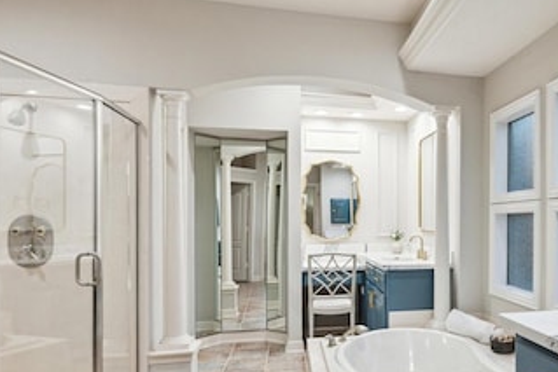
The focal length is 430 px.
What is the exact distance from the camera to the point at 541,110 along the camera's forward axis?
2.38 meters

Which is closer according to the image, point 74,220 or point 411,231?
point 74,220

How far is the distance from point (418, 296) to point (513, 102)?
1721mm

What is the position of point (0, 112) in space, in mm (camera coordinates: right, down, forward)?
(-1192, -305, 2363)

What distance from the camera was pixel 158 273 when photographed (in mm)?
3055

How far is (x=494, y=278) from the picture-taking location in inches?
115

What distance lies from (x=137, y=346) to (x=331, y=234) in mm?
2562

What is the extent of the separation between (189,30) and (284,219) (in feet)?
5.93

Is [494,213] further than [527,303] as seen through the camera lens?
Yes

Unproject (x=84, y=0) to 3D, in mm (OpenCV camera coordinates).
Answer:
(-1109, -1106, 3161)

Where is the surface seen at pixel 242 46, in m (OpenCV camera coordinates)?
(-0.19, -0.91, 3.15)

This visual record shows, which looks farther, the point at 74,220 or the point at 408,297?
the point at 408,297

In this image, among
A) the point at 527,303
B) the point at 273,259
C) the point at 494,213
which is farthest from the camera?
the point at 273,259

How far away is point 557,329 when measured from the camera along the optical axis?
3.46 ft

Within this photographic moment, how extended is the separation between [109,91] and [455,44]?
2189mm

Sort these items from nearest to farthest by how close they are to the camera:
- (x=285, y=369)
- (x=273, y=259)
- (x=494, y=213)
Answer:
1. (x=494, y=213)
2. (x=285, y=369)
3. (x=273, y=259)

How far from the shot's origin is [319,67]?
311cm

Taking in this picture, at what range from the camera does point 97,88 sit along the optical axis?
3.08 m

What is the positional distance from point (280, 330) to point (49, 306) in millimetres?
2213

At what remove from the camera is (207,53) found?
3.14 m

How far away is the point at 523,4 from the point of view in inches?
84.5

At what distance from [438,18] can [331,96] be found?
2020 millimetres

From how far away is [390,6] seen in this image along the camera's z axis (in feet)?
9.64
